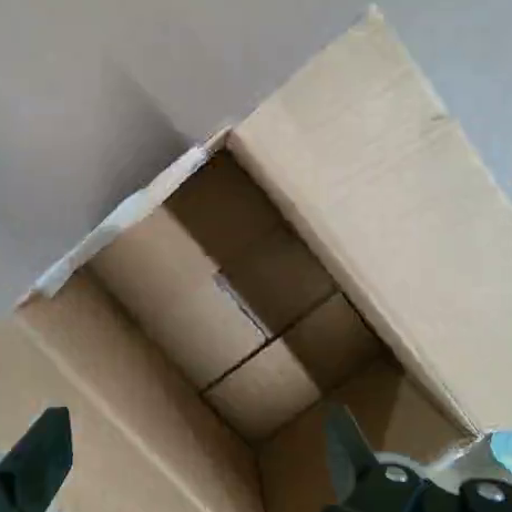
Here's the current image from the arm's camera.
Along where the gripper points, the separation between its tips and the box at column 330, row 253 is 7.9 in.
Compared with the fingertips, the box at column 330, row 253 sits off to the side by 3.7 in to the right.
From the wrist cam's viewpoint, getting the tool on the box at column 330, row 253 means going up.
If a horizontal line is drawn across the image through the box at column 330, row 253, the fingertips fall below it.
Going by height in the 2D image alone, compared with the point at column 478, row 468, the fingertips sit higher.
